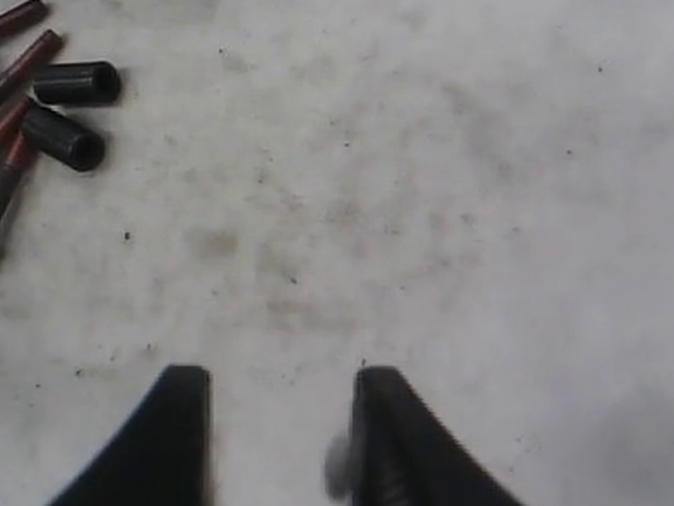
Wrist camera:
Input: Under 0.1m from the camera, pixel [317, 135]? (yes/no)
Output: no
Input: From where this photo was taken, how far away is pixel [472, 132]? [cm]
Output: about 27.4cm
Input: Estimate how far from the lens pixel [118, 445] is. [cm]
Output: about 9.2cm
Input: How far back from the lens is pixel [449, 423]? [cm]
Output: about 25.5cm
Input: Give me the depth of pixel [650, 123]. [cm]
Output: about 25.1cm
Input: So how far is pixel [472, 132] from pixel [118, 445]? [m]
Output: about 0.203m
